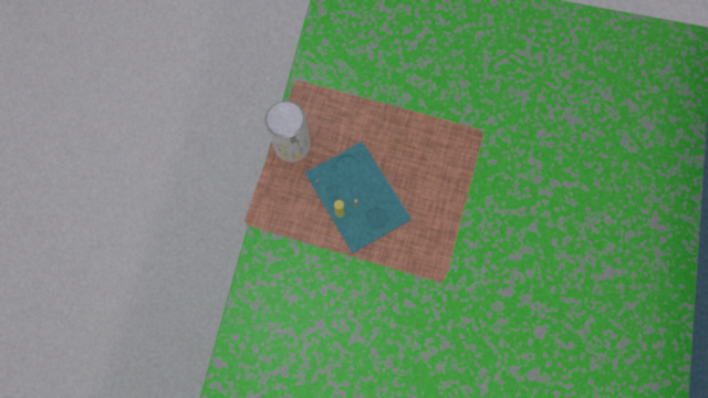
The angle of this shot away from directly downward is 17 degrees.
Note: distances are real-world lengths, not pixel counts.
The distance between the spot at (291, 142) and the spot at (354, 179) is 14.1 centimetres.
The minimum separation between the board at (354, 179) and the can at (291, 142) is 2.6 centimetres.
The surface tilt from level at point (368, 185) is 0 degrees.
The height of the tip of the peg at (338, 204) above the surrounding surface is 5.3 centimetres.
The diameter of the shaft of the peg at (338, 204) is 1.6 centimetres.
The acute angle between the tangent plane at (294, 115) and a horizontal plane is 1 degree.
